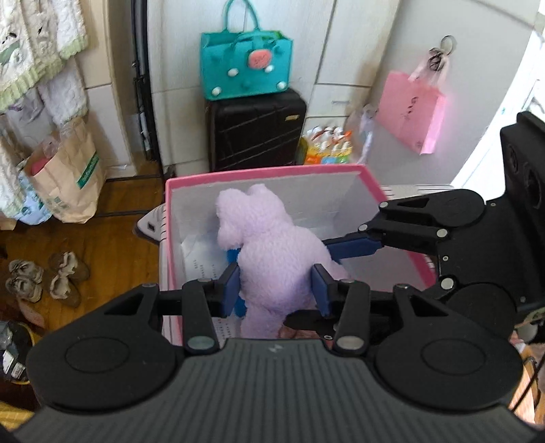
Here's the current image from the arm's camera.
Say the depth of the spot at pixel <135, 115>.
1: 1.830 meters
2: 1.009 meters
2
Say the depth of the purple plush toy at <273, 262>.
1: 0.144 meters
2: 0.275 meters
1
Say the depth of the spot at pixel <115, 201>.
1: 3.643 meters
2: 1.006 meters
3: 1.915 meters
2
